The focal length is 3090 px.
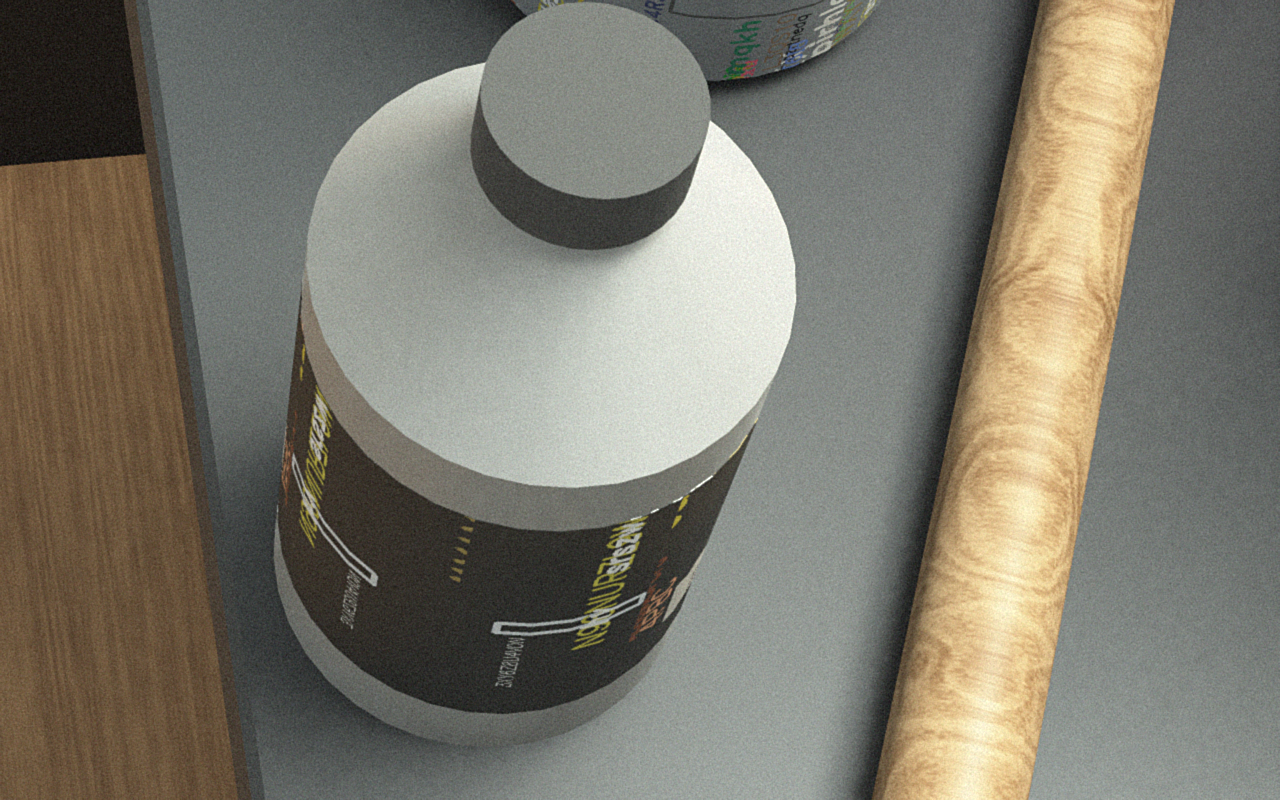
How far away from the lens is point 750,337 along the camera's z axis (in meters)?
0.43

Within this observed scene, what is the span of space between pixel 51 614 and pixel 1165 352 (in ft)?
2.71

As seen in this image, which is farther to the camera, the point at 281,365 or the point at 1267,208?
the point at 1267,208

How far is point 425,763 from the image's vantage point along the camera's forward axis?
0.50m

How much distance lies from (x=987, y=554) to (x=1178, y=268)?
90mm

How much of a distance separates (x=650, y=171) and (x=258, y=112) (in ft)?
0.58

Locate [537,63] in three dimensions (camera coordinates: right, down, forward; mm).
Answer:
(-13, -43, 399)

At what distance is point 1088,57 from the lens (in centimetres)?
55.8

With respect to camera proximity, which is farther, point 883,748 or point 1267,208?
point 1267,208

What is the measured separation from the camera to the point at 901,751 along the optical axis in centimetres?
49.6

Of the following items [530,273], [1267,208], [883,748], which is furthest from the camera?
[1267,208]

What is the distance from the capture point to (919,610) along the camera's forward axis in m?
0.51

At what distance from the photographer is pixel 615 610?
466 millimetres

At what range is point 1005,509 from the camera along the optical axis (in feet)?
1.68

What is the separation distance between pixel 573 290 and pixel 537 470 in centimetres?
2.7

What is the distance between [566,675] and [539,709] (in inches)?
0.51

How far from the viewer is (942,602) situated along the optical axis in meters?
0.51

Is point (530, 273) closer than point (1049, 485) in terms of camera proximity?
Yes

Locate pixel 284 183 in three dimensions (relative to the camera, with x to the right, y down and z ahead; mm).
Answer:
(-63, -39, 550)

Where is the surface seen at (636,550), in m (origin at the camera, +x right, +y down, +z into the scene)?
(-0.001, 0.022, 0.447)

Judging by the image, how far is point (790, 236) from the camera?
561 millimetres

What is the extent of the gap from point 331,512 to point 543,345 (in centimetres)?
6.3

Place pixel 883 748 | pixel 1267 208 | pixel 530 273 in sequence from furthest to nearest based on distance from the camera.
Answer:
pixel 1267 208
pixel 883 748
pixel 530 273
